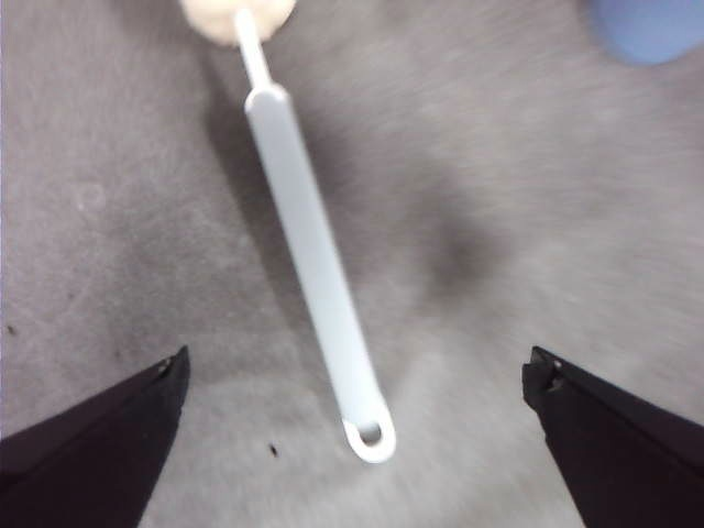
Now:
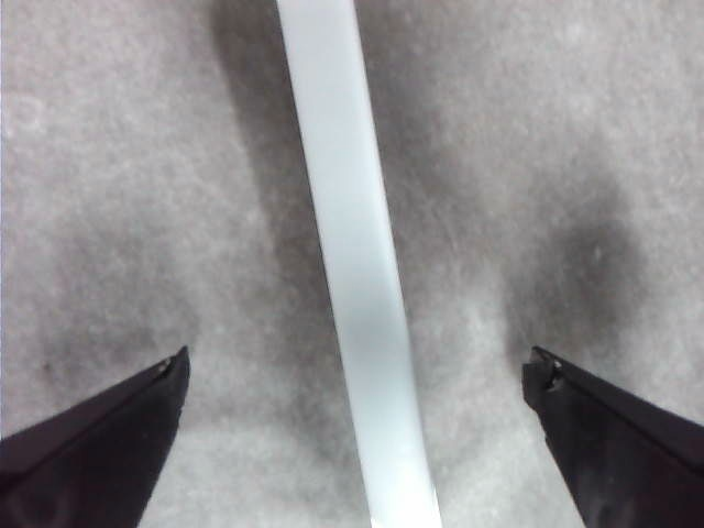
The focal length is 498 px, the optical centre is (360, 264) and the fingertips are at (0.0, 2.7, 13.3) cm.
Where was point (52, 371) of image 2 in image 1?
[120, 356]
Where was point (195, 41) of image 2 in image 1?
[196, 139]
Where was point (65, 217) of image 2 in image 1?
[122, 255]
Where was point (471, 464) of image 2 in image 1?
[405, 379]
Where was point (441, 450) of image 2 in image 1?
[385, 372]
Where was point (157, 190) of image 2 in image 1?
[181, 231]
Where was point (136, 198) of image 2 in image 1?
[168, 238]
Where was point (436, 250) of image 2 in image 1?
[363, 247]
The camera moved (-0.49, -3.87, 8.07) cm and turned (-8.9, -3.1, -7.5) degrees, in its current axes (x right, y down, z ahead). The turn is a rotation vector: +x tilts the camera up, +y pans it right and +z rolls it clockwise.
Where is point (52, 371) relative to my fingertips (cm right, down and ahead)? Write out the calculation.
In image 1: (120, 356)
Lens distortion: small
Corrected for the turn = (120, 356) rotated by (8.9, 3.1, 7.5) degrees = (150, 247)
Disparity in y = 247 − 371 = -124 px
Pixels from centre = 247 − 264 = -17 px
Depth = (focal length × move down − pixels from centre × move ahead) / disparity = (498 × (-3.87) − (-17) × 8.07) / (-124) = (-1927.26 − (-137.19)) / (-124) = -1790.07 / (-124) = 14.4 cm
Right of the camera = (x − centre x) × depth / focal length = (52 − 360) × 14.4 / 498 = -8.9 cm
Down from the camera = (y − centre y) × depth / focal length = (371 − 264) × 14.4 / 498 = 3.1 cm
From the fingertips = (right, down, depth) − fingertips = (-8.9, 3.1, 14.4) − (0.0, 2.7, 13.3) = (-8.9, 0.4, 1.1) cm
Between the fingers? no
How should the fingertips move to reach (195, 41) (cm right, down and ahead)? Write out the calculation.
In image 1: (196, 139)
Lens distortion: small
Corrected for the turn = (196, 139) rotated by (8.9, 3.1, 7.5) degrees = (241, 36)
Disparity in x = 241 − 195 = 46 px
Pixels from centre = 241 − 360 = -119 px
Depth = (focal length × move right − pixels from centre × move ahead) / disparity = (498 × (-0.49) − (-119) × 8.07) / 46 = (-244.02 − (-960.33)) / 46 = 716.31 / 46 = 15.6 cm
Right of the camera = (x − centre x) × depth / focal length = (195 − 360) × 15.6 / 498 = -5.2 cm
Down from the camera = (y − centre y) × depth / focal length = (41 − 264) × 15.6 / 498 = -7.0 cm
From the fingertips = (right, down, depth) − fingertips = (-5.2, -7.0, 15.6) − (0.0, 2.7, 13.3) = (-5.2, -9.7, 2.3) cm
Between the fingers? no
